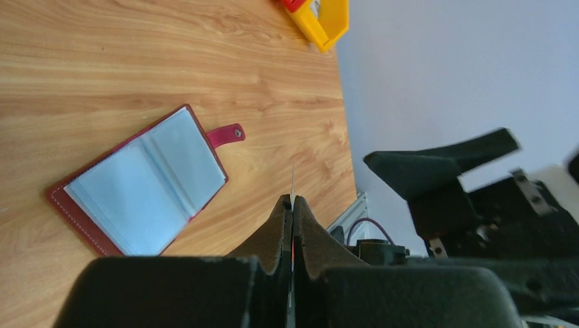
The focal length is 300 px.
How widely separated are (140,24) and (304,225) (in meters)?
0.28

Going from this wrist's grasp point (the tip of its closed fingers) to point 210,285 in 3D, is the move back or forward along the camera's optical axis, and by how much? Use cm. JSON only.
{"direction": "back", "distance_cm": 11.8}

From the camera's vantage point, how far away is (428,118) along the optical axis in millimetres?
693

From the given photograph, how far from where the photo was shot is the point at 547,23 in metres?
0.56

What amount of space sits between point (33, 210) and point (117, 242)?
0.201 ft

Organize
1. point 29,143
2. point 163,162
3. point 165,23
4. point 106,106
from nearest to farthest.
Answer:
point 29,143, point 106,106, point 163,162, point 165,23

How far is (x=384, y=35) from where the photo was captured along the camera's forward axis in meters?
0.70

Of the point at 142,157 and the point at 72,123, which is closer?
the point at 72,123

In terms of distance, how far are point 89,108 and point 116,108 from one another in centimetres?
2.1

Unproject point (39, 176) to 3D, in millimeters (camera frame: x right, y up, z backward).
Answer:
(-180, -7, -205)

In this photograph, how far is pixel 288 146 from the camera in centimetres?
49.9

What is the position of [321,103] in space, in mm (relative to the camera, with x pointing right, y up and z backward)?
(58, 134, -627)

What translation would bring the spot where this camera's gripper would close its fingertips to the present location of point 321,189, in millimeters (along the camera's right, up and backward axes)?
(54, -28, -445)

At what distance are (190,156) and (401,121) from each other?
1.848 feet

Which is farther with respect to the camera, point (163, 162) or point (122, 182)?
point (163, 162)

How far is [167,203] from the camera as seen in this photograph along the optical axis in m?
0.28

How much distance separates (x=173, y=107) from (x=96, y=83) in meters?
0.07

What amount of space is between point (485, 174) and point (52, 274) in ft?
2.48

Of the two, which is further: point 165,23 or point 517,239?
point 165,23

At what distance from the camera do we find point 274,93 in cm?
47.3

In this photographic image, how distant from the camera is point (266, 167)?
17.33 inches

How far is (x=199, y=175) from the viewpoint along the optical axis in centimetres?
31.9

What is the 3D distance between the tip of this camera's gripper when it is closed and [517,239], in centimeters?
17.4

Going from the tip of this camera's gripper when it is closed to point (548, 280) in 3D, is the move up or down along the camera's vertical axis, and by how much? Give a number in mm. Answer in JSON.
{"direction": "down", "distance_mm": 49}

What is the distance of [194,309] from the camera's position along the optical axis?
0.098 ft

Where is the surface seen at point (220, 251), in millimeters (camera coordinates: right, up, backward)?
(-88, -101, -350)

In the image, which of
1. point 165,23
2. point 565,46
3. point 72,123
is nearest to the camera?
point 72,123
